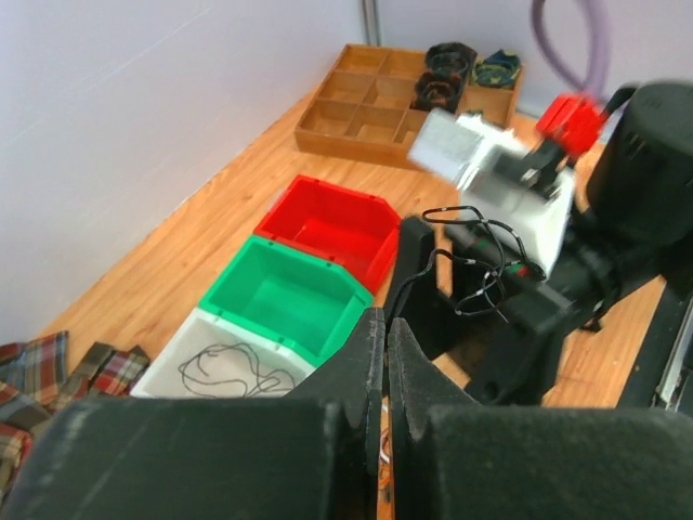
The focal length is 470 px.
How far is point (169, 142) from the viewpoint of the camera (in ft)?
2.412

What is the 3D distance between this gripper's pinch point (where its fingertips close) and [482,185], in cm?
7.0

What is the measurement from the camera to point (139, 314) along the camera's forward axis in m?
0.692

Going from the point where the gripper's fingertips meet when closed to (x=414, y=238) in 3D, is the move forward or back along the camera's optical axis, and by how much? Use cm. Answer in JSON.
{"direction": "forward", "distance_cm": 8.6}

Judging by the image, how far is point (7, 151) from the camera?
0.572 meters

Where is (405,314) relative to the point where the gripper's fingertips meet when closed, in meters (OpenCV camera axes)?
(0.019, 0.009, 0.101)

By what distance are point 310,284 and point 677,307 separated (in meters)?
0.489

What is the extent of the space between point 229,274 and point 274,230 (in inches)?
3.90

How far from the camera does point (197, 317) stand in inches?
22.84

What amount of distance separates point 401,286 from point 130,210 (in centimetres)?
60.8

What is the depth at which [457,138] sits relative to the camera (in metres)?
0.183

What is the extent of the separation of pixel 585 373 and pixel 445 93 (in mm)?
499

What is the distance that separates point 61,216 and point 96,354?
0.623 feet

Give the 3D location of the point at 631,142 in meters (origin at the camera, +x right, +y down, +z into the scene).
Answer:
(0.127, -0.052, 0.196)

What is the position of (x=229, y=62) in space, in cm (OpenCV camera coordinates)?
(-18.3, -31.1, 75.5)

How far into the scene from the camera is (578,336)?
56.8cm

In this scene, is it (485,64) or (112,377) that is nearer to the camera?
(112,377)

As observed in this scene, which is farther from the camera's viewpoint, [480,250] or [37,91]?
[37,91]

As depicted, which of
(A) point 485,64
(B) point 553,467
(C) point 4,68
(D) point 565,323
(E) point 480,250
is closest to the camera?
(B) point 553,467

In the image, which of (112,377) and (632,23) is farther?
(632,23)

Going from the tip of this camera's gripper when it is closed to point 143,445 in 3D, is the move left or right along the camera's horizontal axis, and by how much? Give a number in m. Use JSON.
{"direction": "left", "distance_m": 0.027}

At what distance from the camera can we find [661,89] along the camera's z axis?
204mm

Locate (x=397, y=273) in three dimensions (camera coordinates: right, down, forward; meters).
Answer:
(0.028, 0.007, 0.252)

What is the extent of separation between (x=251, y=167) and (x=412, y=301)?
644 millimetres

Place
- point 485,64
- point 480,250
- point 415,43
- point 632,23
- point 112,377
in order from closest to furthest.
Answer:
point 480,250
point 112,377
point 632,23
point 485,64
point 415,43

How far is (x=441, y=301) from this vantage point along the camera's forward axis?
0.837 feet

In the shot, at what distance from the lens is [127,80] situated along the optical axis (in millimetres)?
643
